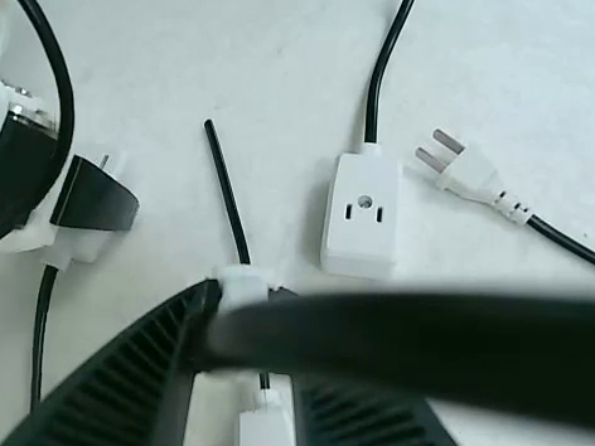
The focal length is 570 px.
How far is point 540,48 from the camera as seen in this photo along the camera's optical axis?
0.274 meters

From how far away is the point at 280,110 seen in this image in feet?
0.879

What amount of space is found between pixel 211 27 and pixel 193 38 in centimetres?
1.1

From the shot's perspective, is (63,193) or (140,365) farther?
(63,193)

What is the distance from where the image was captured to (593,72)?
0.875 feet

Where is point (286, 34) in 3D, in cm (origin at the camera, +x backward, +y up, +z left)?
(-28.8, 9.4, 0.5)

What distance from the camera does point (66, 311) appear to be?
0.229m

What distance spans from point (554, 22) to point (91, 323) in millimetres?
250

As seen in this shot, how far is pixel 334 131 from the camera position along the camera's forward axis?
0.261 meters

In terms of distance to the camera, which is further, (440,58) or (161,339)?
(440,58)

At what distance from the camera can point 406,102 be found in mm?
266

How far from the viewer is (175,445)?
103mm

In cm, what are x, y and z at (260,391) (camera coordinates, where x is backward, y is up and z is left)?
(-20.8, -6.1, 1.4)

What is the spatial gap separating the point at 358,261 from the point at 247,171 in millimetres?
70

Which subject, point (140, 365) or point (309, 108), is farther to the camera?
point (309, 108)

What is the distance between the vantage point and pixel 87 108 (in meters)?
0.274

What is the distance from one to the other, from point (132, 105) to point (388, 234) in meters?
0.141

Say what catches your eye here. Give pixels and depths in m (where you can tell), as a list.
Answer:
- loose plug (462,171): 0.231 m
- thick black cord (459,345)
- corded socket (363,213): 0.221 m
